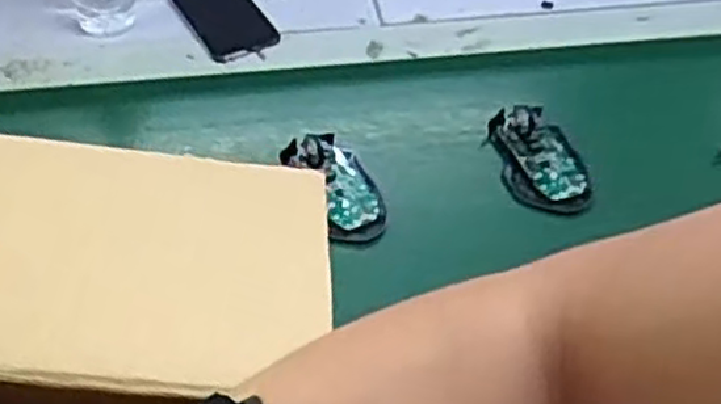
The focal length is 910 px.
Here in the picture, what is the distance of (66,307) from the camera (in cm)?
55.5

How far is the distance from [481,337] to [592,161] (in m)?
0.551

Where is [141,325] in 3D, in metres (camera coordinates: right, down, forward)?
(-0.142, 0.080, 0.572)

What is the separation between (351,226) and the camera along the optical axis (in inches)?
30.55

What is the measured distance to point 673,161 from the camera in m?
0.904

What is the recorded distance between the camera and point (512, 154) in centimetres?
84.4

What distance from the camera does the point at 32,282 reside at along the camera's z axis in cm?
54.2

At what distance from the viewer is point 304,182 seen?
55.7 cm

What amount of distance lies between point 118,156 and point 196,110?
322mm

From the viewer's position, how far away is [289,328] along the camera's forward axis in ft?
1.952

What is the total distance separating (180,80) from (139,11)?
10.4 cm

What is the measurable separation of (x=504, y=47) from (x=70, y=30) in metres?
0.433

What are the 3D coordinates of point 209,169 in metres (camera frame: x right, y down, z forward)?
(-0.093, -0.020, 0.547)

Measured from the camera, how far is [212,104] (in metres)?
0.857

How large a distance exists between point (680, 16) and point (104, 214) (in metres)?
0.678

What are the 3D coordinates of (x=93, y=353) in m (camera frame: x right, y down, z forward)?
(-0.172, 0.098, 0.565)

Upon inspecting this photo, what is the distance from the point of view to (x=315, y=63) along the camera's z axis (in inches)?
35.57

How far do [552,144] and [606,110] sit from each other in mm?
108
